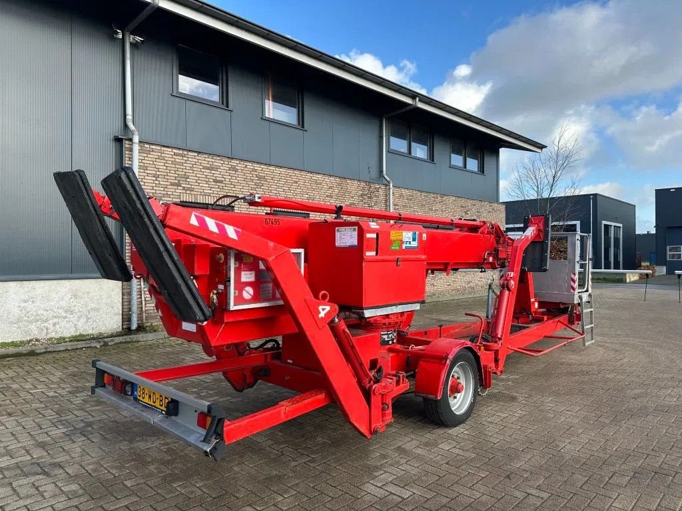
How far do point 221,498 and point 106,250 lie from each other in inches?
78.2

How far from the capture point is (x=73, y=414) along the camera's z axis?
16.3ft

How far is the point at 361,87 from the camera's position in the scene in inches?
481

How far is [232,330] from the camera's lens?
366 centimetres

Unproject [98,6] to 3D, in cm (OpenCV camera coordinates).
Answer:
(-422, -434, 841)

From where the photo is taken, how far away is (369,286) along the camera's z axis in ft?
13.3

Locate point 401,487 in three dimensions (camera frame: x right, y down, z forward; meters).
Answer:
(0.44, 1.68, 3.51)

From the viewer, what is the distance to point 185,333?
364 centimetres

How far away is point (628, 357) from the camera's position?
777 cm

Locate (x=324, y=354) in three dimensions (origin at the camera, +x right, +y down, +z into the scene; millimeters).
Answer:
(-129, 752, 3680)

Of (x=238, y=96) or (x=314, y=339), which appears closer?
(x=314, y=339)

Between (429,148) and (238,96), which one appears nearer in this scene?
(238,96)

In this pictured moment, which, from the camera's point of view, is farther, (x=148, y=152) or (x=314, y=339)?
(x=148, y=152)

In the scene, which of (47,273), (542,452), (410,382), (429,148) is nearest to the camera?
(542,452)

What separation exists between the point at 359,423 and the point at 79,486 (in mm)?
2102

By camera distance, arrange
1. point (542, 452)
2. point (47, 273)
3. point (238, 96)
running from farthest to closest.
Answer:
point (238, 96) > point (47, 273) > point (542, 452)

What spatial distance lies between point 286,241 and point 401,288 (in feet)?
3.75

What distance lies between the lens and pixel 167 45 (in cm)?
923

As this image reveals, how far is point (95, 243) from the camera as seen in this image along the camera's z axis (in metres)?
3.65

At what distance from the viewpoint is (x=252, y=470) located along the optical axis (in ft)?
12.4

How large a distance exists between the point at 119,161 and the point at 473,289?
1232 centimetres

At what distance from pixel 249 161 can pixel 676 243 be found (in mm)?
37312

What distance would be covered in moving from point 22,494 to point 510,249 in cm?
569
